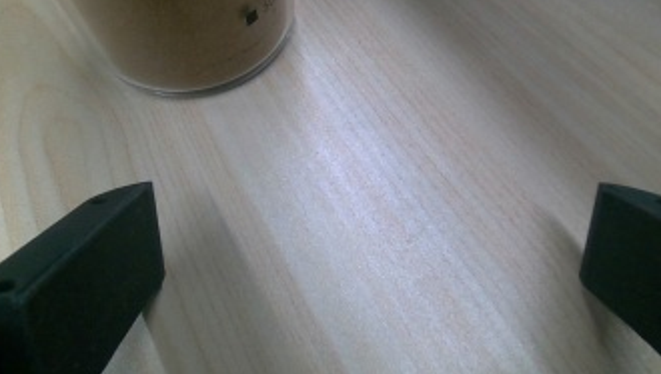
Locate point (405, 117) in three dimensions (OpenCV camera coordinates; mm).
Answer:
(28, -26, 160)

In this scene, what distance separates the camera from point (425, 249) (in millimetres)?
138

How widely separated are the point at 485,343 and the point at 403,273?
3.0 centimetres

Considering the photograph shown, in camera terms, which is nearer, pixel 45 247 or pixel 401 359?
pixel 45 247

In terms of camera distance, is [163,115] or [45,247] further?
[163,115]

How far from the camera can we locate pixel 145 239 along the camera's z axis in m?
0.09

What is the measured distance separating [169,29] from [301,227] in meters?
0.08

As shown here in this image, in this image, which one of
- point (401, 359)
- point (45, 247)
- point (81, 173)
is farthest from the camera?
point (81, 173)

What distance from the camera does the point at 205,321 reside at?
13.0cm

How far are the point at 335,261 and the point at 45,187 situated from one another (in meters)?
0.11

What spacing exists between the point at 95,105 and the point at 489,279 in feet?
0.52

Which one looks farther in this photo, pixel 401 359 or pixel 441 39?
pixel 441 39

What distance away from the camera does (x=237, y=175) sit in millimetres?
152

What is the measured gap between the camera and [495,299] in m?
0.13

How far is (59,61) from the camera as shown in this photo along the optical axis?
0.589 ft

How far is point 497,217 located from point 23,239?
156 mm

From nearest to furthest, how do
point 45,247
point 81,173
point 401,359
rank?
point 45,247, point 401,359, point 81,173

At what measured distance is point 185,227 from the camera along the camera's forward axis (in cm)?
14.4

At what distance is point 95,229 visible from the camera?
74 millimetres

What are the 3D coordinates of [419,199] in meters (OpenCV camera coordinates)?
(0.030, 0.004, 0.145)

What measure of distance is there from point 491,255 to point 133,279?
10.2 cm

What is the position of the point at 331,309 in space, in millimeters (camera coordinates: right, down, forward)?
(0, 36, 130)

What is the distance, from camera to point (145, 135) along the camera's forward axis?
16.1 centimetres
